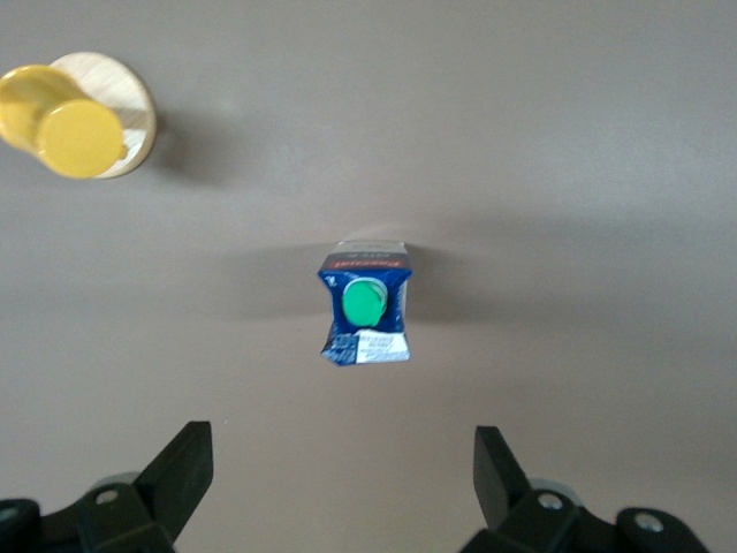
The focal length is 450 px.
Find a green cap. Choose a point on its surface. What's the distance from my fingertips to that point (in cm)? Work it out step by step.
Where the fingertips would meet: at (344, 450), depth ~ 16.4 cm
Green cap: at (364, 294), depth ~ 31.9 cm
Ahead = object depth - fingertip depth = 31.9 - 16.4 = 15.5 cm
Right of the fingertips ~ 0.5 cm
Down from the fingertips ~ -5.3 cm
Total distance = sqrt(ahead**2 + right**2 + down**2) = sqrt(15.5**2 + 0.5**2 + (-5.3)**2) = 16.4 cm
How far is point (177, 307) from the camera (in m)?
0.534
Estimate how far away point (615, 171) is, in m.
0.495
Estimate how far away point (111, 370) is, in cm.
55.1
